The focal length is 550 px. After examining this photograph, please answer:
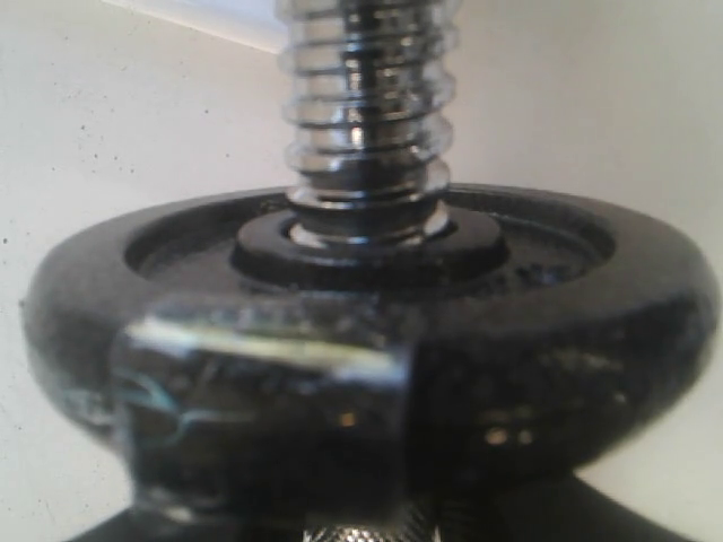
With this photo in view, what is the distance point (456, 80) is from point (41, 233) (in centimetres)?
13.9

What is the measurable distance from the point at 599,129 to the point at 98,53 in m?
0.151

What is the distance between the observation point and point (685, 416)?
0.168 metres

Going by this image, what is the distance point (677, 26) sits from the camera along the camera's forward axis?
156 mm

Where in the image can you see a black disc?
(633, 306)

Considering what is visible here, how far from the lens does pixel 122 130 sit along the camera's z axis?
0.175 m

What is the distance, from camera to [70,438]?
0.188 metres

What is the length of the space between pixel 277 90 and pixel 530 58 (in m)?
0.074

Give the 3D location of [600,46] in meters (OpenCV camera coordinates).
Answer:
(0.068, -0.056, 0.158)

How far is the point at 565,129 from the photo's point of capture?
0.526ft

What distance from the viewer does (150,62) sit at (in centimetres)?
17.2

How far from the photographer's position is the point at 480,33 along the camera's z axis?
15.9 centimetres

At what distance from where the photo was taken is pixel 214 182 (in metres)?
0.174

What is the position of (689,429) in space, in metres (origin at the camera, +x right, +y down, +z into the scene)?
(0.099, 0.055, 0.168)

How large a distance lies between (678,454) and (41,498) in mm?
207
